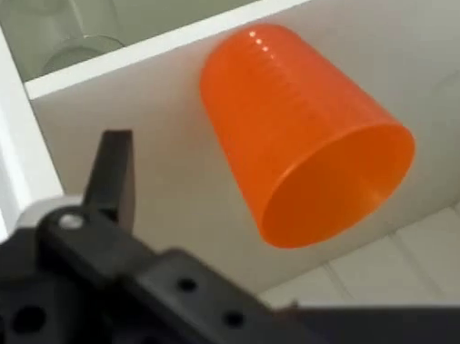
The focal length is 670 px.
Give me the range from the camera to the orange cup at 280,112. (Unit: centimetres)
Around 28 cm.
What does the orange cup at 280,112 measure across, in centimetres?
Around 7 cm.
